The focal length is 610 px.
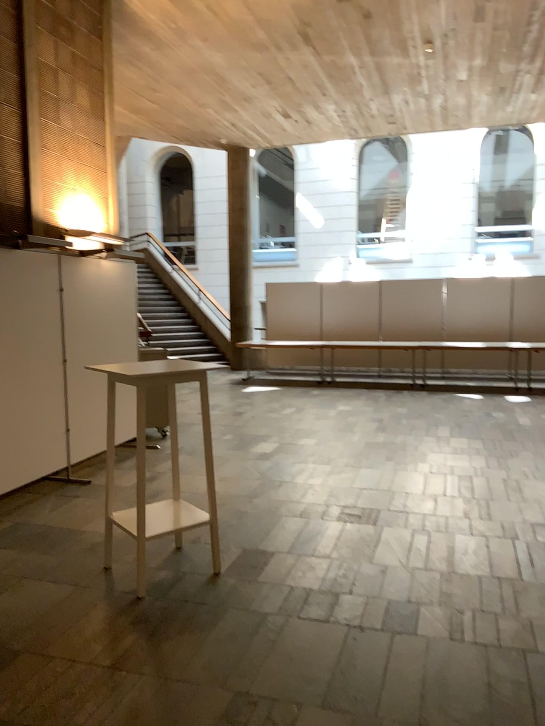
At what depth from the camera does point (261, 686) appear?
2.40m

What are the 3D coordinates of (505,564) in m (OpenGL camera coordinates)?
(1.35, -1.21, -3.50)

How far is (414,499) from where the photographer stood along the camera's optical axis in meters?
4.58

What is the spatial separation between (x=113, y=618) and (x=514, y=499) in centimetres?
304

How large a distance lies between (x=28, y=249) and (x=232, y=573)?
290cm

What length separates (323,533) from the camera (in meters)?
3.96

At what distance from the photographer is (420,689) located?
2.38 m

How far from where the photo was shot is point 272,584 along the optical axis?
3.27 metres

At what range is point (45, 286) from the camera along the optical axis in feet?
15.9

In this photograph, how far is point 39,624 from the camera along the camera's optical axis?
2883 millimetres

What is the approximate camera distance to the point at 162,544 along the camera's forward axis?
3736 mm

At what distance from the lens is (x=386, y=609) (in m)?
2.99

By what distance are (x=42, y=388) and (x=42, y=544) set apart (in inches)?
57.0

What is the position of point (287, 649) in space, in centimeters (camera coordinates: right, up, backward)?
(7, -129, -265)

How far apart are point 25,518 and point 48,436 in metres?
0.84

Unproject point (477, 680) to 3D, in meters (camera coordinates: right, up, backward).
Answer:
(0.83, -1.31, -2.43)

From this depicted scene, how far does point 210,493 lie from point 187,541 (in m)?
0.57
